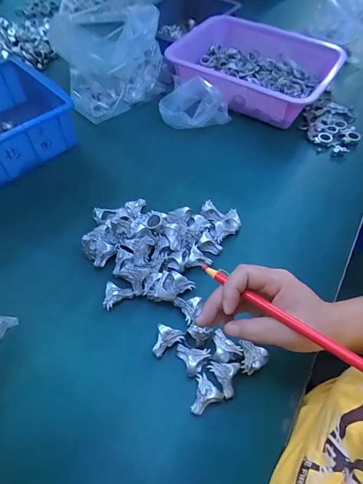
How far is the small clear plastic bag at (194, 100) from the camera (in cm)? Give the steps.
Edge pixels: (158, 105), (227, 105)
True size ≈ 12.3 cm
Size in pixels = 227 - 158 = 69 px
Focal length ≈ 310 px
Depth = focal length · true size / size in pixels = 310 · 12.3 / 69 = 55.3 cm
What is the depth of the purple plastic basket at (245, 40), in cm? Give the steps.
Edge pixels: (173, 42), (318, 96)
True size ≈ 28.5 cm
Size in pixels = √((318 - 173)² + (96 - 42)²) = 155 px
Depth = focal length · true size / size in pixels = 310 · 28.5 / 155 = 57.0 cm
